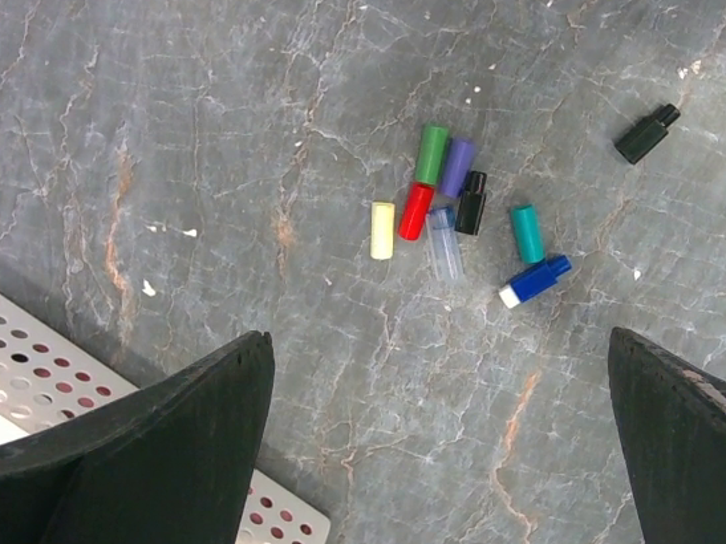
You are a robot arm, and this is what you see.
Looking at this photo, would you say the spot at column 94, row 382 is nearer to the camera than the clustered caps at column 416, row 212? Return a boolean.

False

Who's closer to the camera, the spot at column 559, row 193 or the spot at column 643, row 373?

The spot at column 643, row 373

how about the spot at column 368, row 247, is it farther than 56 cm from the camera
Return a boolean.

False

